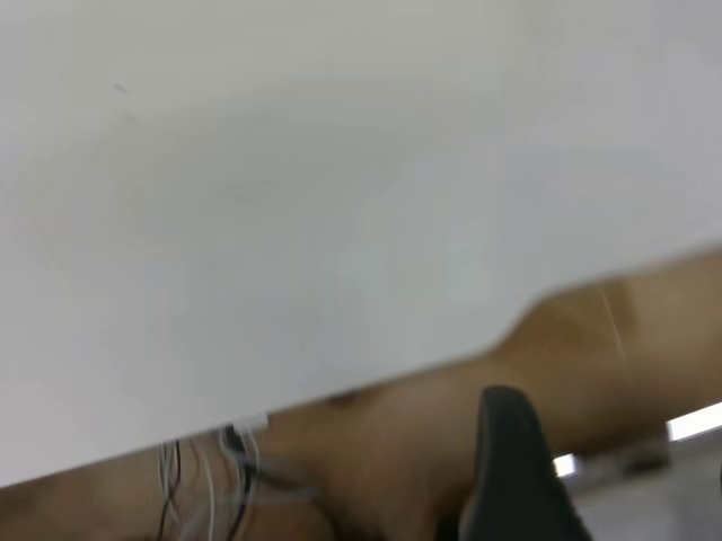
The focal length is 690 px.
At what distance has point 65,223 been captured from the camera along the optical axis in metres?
0.456

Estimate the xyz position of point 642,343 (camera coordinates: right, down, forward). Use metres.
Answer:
(0.176, 0.042, 0.449)

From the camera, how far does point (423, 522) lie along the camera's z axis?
429 millimetres

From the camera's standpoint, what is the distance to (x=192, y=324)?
447mm

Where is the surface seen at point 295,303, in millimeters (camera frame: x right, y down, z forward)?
(-48, 16, 450)

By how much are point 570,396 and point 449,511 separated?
0.345ft

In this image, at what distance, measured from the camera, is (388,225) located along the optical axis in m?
0.459

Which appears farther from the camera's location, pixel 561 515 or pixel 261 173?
pixel 261 173

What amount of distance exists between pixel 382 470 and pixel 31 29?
0.378 m

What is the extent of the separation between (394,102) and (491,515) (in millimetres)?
415

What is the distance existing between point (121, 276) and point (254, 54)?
0.175m

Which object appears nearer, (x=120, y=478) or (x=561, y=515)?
(x=561, y=515)

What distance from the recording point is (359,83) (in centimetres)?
47.3

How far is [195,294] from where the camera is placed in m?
0.450

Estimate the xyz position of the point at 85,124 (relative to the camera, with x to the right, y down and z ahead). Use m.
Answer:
(-0.189, -0.103, 0.466)

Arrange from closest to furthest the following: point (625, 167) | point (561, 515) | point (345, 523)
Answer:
1. point (561, 515)
2. point (345, 523)
3. point (625, 167)

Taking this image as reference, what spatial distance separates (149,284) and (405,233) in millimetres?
170

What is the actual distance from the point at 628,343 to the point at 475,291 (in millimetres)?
103

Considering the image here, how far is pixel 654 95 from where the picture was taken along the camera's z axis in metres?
0.475

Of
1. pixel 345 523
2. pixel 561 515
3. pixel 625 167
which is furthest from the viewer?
pixel 625 167

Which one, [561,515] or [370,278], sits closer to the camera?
[561,515]

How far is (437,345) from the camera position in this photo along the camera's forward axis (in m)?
0.447

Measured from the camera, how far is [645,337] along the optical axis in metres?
0.449
